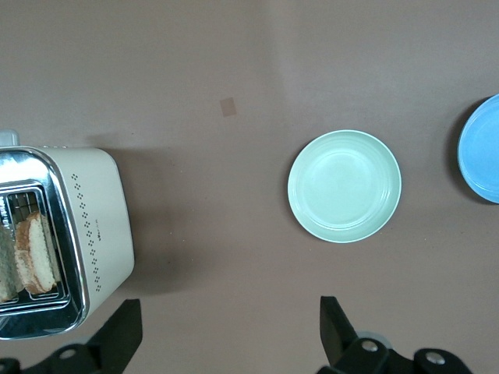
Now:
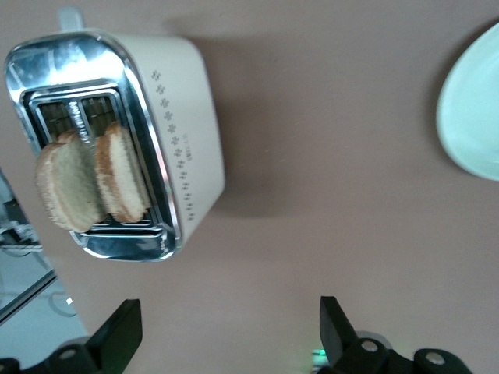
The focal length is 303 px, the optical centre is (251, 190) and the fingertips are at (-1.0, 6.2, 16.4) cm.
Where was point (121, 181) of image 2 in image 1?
[36, 256]
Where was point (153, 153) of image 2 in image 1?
[68, 233]
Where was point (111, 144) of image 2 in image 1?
[31, 227]
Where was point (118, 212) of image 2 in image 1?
[30, 282]
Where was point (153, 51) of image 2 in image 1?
[74, 159]
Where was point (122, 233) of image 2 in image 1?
[29, 309]
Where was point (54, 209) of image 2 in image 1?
out of view
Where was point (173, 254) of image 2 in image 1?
[78, 324]
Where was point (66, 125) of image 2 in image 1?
out of view
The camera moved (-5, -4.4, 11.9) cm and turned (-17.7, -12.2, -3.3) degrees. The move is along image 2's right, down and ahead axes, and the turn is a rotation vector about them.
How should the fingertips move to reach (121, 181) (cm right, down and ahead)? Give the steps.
Match in image 1: (36, 256)
Lens distortion: small
Corrected for the turn = (36, 256) rotated by (17.7, 12.2, 3.3) degrees = (123, 150)
Disparity in y = 150 - 181 = -31 px
Pixels from centre = 150 - 190 = -40 px
Depth = (focal length * move down - pixels from centre * move ahead) / disparity = (303 * (-4.4) - (-40) * 11.9) / (-31) = (-1333.2 - (-476)) / (-31) = -857.2 / (-31) = 27.7 cm
Right of the camera = (x - centre x) * depth / focal length = (121 - 251) * 27.7 / 303 = -11.9 cm
Down from the camera = (y - centre y) * depth / focal length = (181 - 190) * 27.7 / 303 = -0.8 cm
From the fingertips = (right, down, depth) - fingertips = (-11.9, -0.8, 27.7) - (-1.0, 6.2, 16.4) = (-10.9, -7.0, 11.3) cm
Between the fingers? no
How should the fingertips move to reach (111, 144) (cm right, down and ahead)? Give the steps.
Match in image 1: (31, 227)
Lens distortion: small
Corrected for the turn = (31, 227) rotated by (17.7, 12.2, 3.3) degrees = (116, 124)
Disparity in y = 124 - 144 = -20 px
Pixels from centre = 124 - 190 = -66 px
Depth = (focal length * move down - pixels from centre * move ahead) / disparity = (303 * (-4.4) - (-66) * 11.9) / (-20) = (-1333.2 - (-785.4)) / (-20) = -547.8 / (-20) = 27.4 cm
Right of the camera = (x - centre x) * depth / focal length = (111 - 251) * 27.4 / 303 = -12.7 cm
Down from the camera = (y - centre y) * depth / focal length = (144 - 190) * 27.4 / 303 = -4.2 cm
From the fingertips = (right, down, depth) - fingertips = (-12.7, -4.2, 27.4) - (-1.0, 6.2, 16.4) = (-11.7, -10.4, 11.0) cm
Between the fingers? no
